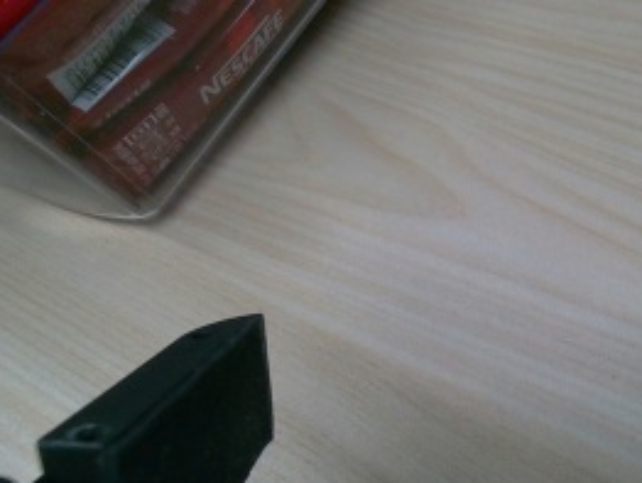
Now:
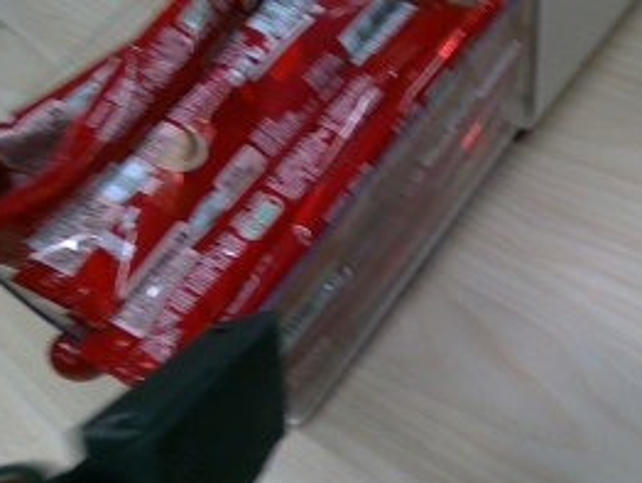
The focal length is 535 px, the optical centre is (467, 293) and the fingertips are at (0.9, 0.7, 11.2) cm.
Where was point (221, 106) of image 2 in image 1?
out of view
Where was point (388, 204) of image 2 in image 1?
out of view
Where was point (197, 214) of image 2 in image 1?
out of view
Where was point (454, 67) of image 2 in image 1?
out of view
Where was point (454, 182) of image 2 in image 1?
out of view
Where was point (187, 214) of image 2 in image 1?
out of view
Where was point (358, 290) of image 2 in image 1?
[198, 56]
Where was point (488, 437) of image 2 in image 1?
[365, 218]
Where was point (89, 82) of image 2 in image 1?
out of view
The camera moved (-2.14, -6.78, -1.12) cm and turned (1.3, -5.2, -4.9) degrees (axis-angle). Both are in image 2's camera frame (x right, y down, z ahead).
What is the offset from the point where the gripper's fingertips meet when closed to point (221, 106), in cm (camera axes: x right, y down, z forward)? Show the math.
In image 1: out of view, so can't triangulate
Depth by eye ≈ 14.9 cm
Right of the camera = (x - centre x) × depth / focal length = (221 - 467) × 14.9 / 535 = -6.9 cm
Down from the camera = (y - centre y) × depth / focal length = (106 - 293) × 14.9 / 535 = -5.2 cm
From the fingertips = (right, down, depth) - fingertips = (-6.9, -5.2, 14.9) - (0.9, 0.7, 11.2) = (-7.8, -5.9, 3.7) cm
Between the fingers? no
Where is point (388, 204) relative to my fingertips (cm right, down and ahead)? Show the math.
In image 1: out of view, so can't triangulate
Depth by eye ≈ 15.8 cm
Right of the camera = (x - centre x) × depth / focal length = (388 - 467) × 15.8 / 535 = -2.3 cm
Down from the camera = (y - centre y) × depth / focal length = (204 - 293) × 15.8 / 535 = -2.6 cm
From the fingertips = (right, down, depth) - fingertips = (-2.3, -2.6, 15.8) - (0.9, 0.7, 11.2) = (-3.2, -3.3, 4.6) cm
Between the fingers? no
